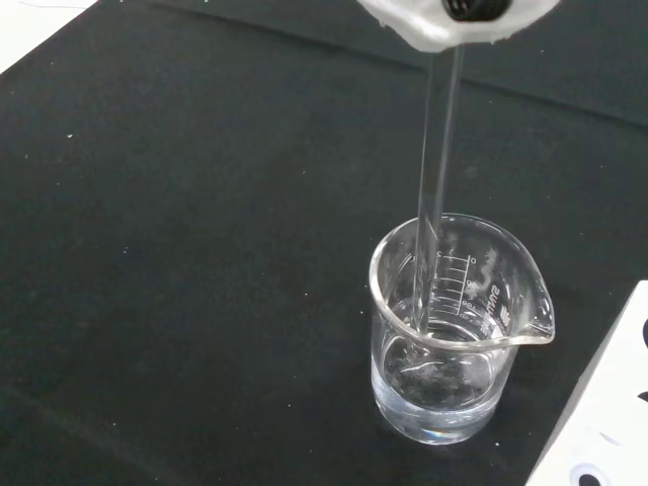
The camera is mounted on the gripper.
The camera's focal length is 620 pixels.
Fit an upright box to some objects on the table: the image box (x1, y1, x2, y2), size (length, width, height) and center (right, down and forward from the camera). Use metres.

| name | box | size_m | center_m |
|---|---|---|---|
| clear glass beaker | [370, 214, 555, 444] | [0.069, 0.067, 0.100] | [0.054, 0.044, 0.289] |

